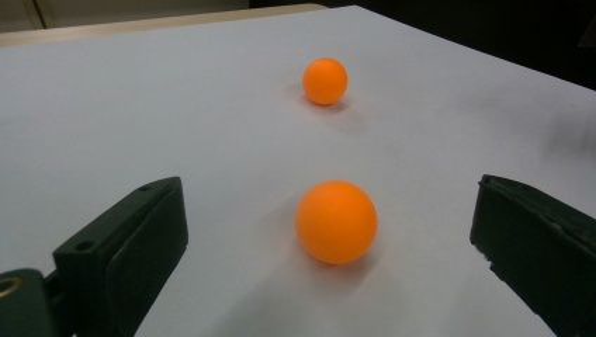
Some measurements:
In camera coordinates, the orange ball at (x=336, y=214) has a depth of 13.1 centimetres.
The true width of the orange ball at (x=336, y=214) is 3.6 centimetres.
